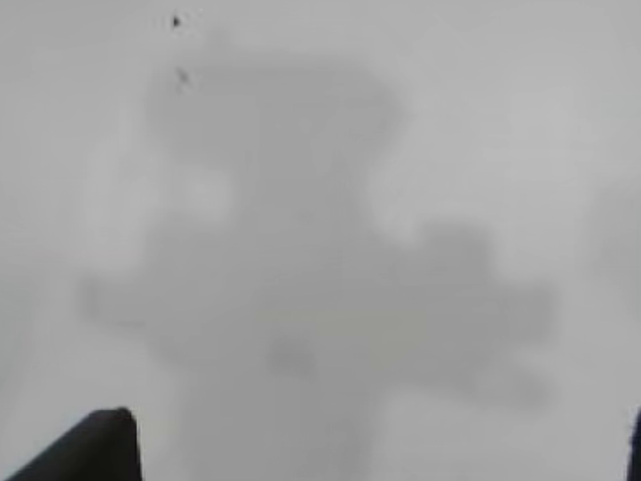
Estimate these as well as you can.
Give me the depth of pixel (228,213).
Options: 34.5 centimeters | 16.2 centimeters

34.5 centimeters

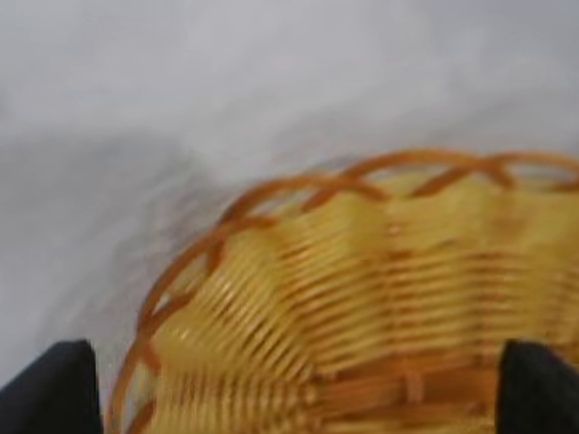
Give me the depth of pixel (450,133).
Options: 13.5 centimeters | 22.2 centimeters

22.2 centimeters

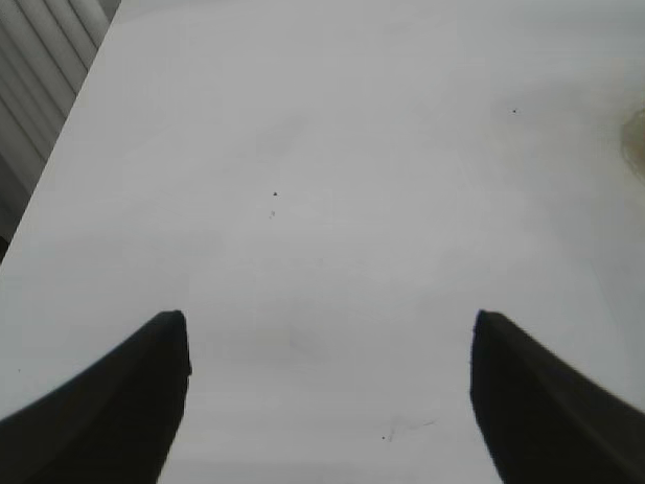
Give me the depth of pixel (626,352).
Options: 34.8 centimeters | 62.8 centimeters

34.8 centimeters

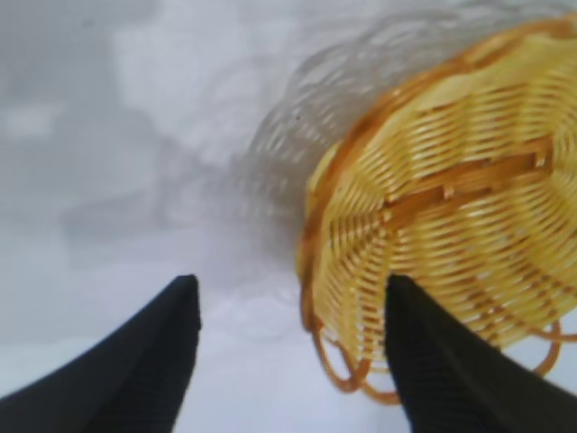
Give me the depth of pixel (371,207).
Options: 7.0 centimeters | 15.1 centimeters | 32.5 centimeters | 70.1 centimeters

15.1 centimeters

